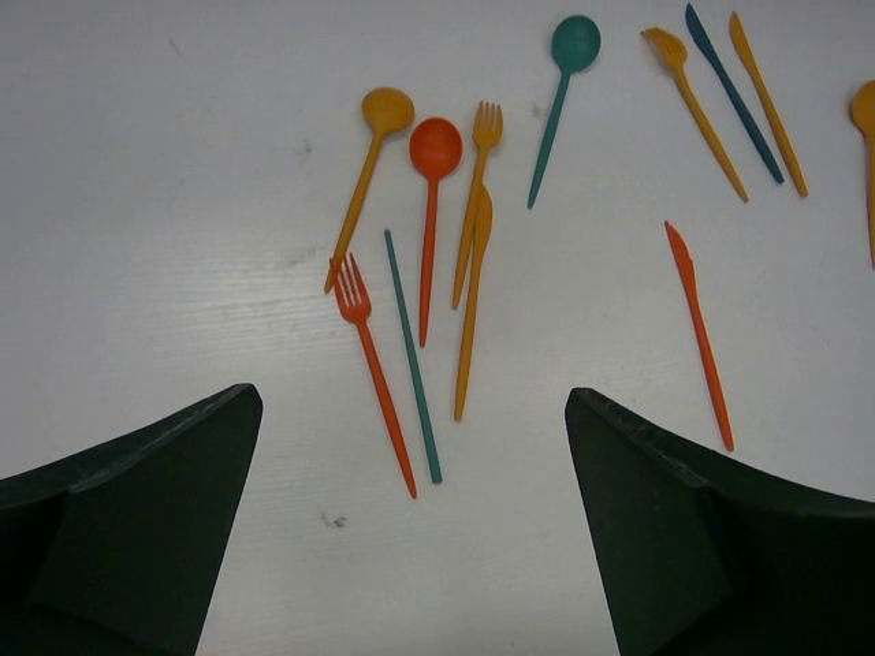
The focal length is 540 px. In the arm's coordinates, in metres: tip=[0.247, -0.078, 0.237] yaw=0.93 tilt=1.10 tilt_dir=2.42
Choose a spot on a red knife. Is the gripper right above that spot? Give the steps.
Red knife: at (697, 328)
Where the gripper would land: (375, 430)
Offset right in the image ≈ 0.250 m
Offset up in the image ≈ 0.081 m
Image right, in the arm's axes = (cos(yaw), sin(yaw)) = (cos(0.93), sin(0.93)) = (0.598, 0.802)
Image up, in the arm's axes = (-sin(yaw), cos(yaw)) = (-0.802, 0.598)
Move = offset right * image right + offset up * image up = 0.250 * (0.598, 0.802) + 0.081 * (-0.802, 0.598) = (0.085, 0.249) m
New position = tip + move = (0.247, -0.078) + (0.085, 0.249) = (0.332, 0.171) m
Distance to move = sqrt(0.085^2 + 0.249^2) = 0.263 m
Lined up (within 0.02 m)? 0.263 >= 0.02, so no
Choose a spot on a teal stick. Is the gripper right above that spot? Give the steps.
Teal stick: at (412, 357)
Where the gripper would land: (375, 430)
Offset right in the image ≈ 0.025 m
Offset up in the image ≈ 0.051 m
Image right, in the arm's axes = (cos(yaw), sin(yaw)) = (cos(0.93), sin(0.93)) = (0.598, 0.802)
Image up, in the arm's axes = (-sin(yaw), cos(yaw)) = (-0.802, 0.598)
Move = offset right * image right + offset up * image up = 0.025 * (0.598, 0.802) + 0.051 * (-0.802, 0.598) = (-0.026, 0.051) m
New position = tip + move = (0.247, -0.078) + (-0.026, 0.051) = (0.221, -0.027) m
Distance to move = sqrt((-0.026)^2 + 0.051^2) = 0.057 m
Lined up (within 0.02 m)? 0.057 >= 0.02, so no
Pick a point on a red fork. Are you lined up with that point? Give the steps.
Red fork: at (372, 369)
Where the gripper would land: (375, 430)
Offset right in the image ≈ -0.002 m
Offset up in the image ≈ 0.042 m
Image right, in the arm's axes = (cos(yaw), sin(yaw)) = (cos(0.93), sin(0.93)) = (0.598, 0.802)
Image up, in the arm's axes = (-sin(yaw), cos(yaw)) = (-0.802, 0.598)
Move = offset right * image right + offset up * image up = -0.002 * (0.598, 0.802) + 0.042 * (-0.802, 0.598) = (-0.035, 0.024) m
New position = tip + move = (0.247, -0.078) + (-0.035, 0.024) = (0.212, -0.054) m
Distance to move = sqrt((-0.035)^2 + 0.024^2) = 0.042 m
Lined up (within 0.02 m)? 0.042 >= 0.02, so no
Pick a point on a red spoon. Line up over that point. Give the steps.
Red spoon: at (434, 146)
Where the gripper would land: (375, 430)
Offset right in the image ≈ 0.038 m
Offset up in the image ≈ 0.209 m
Image right, in the arm's axes = (cos(yaw), sin(yaw)) = (cos(0.93), sin(0.93)) = (0.598, 0.802)
Image up, in the arm's axes = (-sin(yaw), cos(yaw)) = (-0.802, 0.598)
Move = offset right * image right + offset up * image up = 0.038 * (0.598, 0.802) + 0.209 * (-0.802, 0.598) = (-0.145, 0.155) m
New position = tip + move = (0.247, -0.078) + (-0.145, 0.155) = (0.102, 0.077) m
Distance to move = sqrt((-0.145)^2 + 0.155^2) = 0.212 m
Lined up before moving (within 0.02 m)? 0.212 >= 0.02, so no
